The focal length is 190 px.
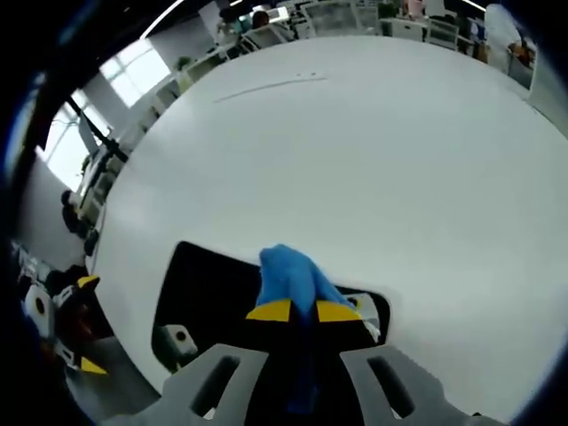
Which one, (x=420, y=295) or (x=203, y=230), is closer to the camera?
(x=420, y=295)

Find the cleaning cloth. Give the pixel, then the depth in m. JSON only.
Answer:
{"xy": [288, 277], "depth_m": 0.112}

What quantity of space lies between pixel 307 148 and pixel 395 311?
0.19m

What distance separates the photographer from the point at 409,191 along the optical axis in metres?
0.15

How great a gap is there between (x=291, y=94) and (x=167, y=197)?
283 mm

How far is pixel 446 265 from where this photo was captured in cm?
11.3

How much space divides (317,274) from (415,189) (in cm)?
12.5

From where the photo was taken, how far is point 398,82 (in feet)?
0.79

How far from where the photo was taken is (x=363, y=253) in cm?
14.2

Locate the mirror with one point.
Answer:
(209, 293)

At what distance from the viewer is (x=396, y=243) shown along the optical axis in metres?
0.14

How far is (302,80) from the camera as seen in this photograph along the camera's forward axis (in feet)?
1.03

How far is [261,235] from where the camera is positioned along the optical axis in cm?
17.5

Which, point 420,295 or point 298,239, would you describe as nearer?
point 420,295

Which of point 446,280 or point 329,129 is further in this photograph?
point 329,129

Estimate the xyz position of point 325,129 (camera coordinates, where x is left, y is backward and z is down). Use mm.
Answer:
(-40, -219, -113)

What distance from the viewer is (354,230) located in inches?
6.00

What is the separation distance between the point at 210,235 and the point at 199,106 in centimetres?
45.3

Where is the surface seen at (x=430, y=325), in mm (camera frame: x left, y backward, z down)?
(-107, -98, 84)

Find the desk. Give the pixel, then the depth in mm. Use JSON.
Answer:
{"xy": [373, 169], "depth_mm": 174}
